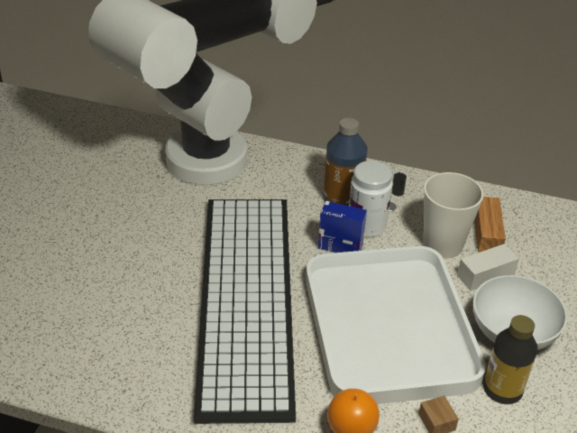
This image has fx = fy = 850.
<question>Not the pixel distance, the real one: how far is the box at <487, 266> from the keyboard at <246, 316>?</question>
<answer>0.37 metres</answer>
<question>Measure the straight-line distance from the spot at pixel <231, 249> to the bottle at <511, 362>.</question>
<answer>0.46 metres</answer>
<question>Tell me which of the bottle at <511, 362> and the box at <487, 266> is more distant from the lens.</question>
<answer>the box</answer>
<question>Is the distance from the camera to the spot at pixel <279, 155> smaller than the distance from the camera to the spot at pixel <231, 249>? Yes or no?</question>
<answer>no</answer>
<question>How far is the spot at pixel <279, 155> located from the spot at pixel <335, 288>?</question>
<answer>0.34 metres</answer>
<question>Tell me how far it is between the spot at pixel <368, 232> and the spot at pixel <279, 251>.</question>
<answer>0.15 metres</answer>
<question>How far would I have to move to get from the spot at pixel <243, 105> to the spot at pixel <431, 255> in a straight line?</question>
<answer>0.40 metres</answer>
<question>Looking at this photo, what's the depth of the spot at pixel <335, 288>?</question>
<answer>1.28 metres</answer>
